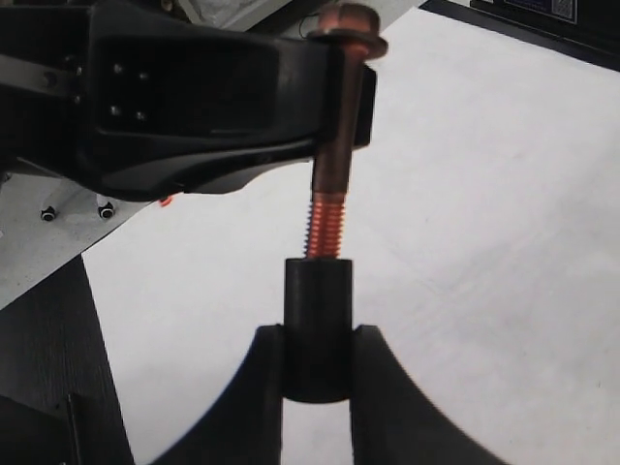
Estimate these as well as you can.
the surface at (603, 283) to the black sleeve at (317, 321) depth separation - 0.259 m
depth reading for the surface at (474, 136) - 0.522 m
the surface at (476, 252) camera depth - 0.433 m
